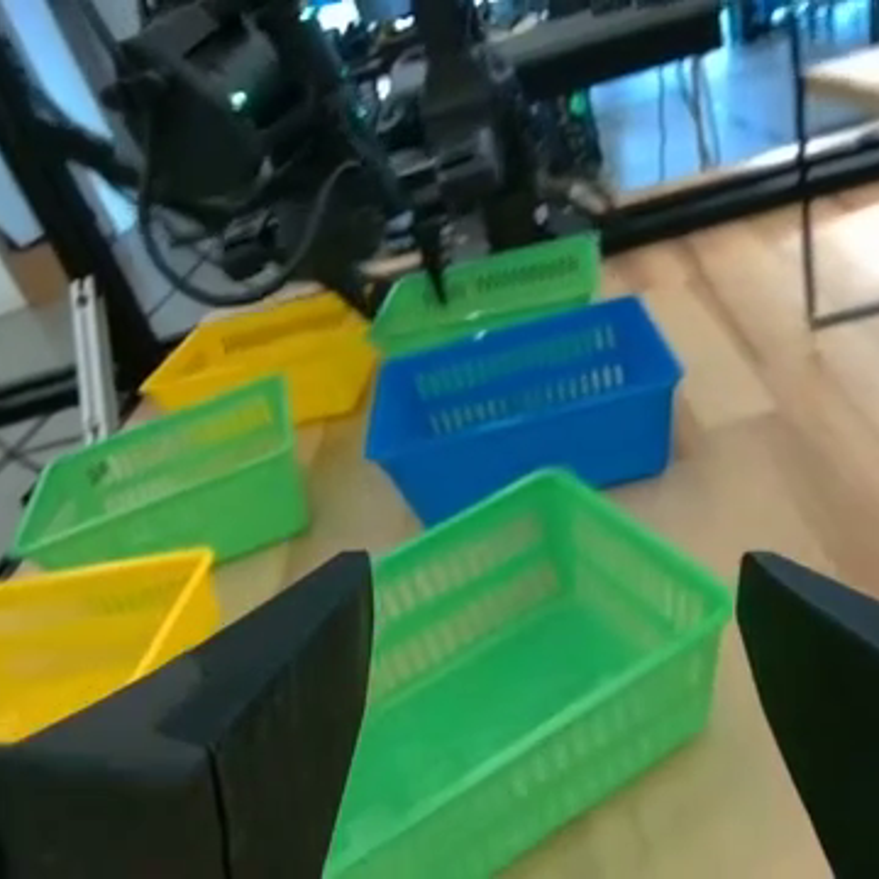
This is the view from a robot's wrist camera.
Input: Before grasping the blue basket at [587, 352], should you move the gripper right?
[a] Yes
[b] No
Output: [a] Yes
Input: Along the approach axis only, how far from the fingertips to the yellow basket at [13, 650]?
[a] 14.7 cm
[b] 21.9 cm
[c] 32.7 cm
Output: [b] 21.9 cm
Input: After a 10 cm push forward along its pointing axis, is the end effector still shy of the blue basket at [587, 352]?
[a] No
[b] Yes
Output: [b] Yes
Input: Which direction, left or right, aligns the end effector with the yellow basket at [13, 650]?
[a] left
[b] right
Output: [a] left
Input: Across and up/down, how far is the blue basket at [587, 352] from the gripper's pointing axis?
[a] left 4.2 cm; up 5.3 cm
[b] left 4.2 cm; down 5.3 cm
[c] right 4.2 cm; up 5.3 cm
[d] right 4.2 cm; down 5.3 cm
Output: [d] right 4.2 cm; down 5.3 cm
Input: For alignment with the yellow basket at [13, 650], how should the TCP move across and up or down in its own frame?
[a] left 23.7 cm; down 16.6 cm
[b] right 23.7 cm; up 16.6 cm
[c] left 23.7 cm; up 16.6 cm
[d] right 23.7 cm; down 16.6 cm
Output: [a] left 23.7 cm; down 16.6 cm
